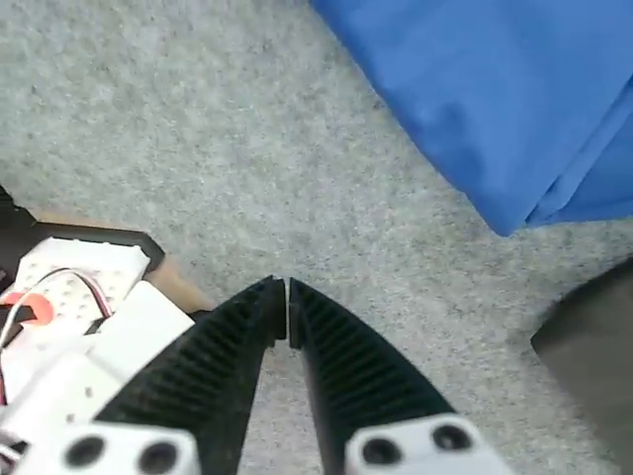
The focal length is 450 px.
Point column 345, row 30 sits 13.4 cm from the camera.
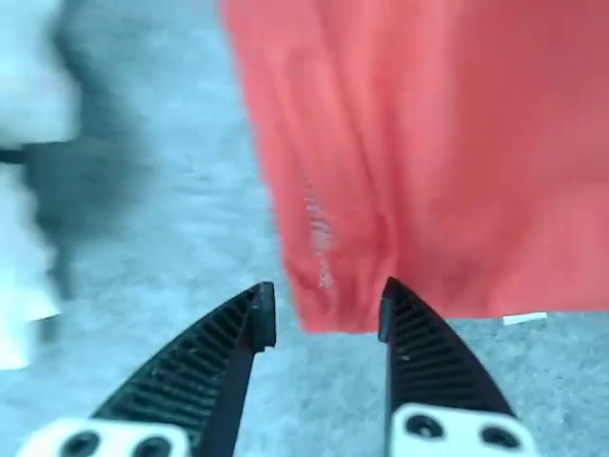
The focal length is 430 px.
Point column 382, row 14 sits 11.6 cm from the camera.
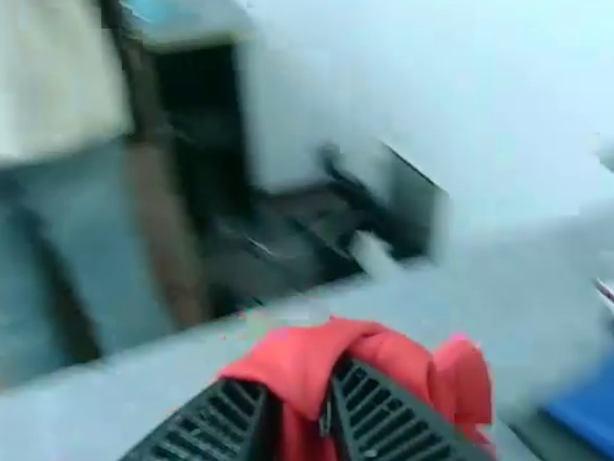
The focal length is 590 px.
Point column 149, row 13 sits 162.2 cm from the camera.
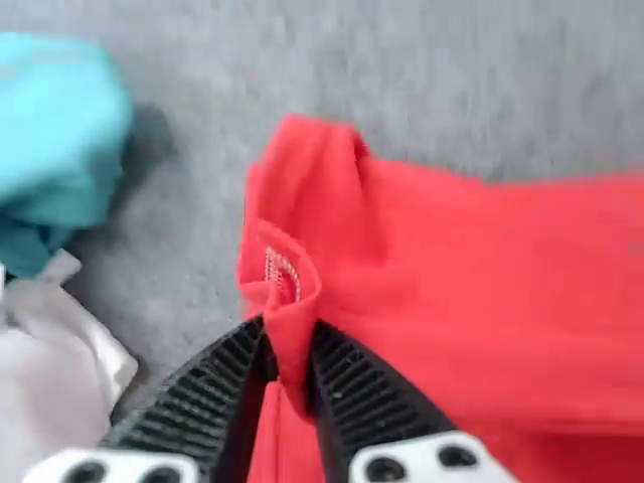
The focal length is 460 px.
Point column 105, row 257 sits 21.9 cm from the camera.
